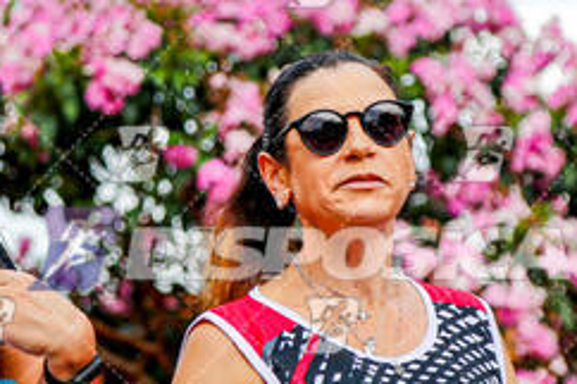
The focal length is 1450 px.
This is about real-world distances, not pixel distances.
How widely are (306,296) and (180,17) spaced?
2292mm

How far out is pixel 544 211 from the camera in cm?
463

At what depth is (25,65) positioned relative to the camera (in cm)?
455

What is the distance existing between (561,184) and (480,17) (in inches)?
24.6

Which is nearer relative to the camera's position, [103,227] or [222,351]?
[222,351]

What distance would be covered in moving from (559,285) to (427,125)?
664 mm

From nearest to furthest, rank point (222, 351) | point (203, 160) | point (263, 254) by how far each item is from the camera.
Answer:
point (222, 351)
point (263, 254)
point (203, 160)

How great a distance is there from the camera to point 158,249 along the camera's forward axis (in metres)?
4.59

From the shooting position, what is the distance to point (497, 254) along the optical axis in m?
4.60

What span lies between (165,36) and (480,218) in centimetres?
115

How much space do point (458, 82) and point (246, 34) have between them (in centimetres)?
70

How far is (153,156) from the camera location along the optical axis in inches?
178

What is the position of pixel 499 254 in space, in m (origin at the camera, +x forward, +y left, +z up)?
(4.60, -0.67, -0.20)

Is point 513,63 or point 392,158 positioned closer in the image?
point 392,158

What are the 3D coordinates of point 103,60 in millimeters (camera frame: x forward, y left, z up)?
(4476, 566, 402)

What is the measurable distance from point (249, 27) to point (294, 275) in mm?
2192

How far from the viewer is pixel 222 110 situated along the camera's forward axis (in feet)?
15.0

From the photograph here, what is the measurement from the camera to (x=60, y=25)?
15.0 ft

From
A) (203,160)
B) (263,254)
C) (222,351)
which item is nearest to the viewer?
(222,351)

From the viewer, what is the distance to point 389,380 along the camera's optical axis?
2.39 m

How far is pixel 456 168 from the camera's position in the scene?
15.4 ft

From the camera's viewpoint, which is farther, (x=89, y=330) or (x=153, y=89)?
(x=153, y=89)

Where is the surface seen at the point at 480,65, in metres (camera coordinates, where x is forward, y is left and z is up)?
(4.71, -0.63, 0.41)
